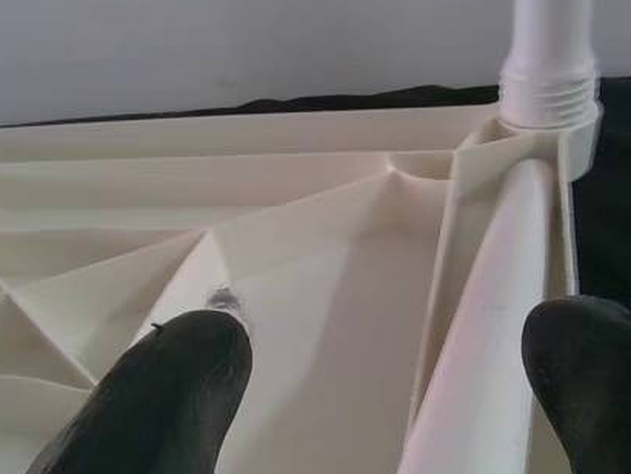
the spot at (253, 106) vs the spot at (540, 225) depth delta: 0.232 metres
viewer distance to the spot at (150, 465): 0.063 metres
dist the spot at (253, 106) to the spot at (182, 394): 0.401 metres
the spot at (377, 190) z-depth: 0.271 metres
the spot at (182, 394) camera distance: 0.075 metres
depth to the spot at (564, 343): 0.085 metres
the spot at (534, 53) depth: 0.254 metres
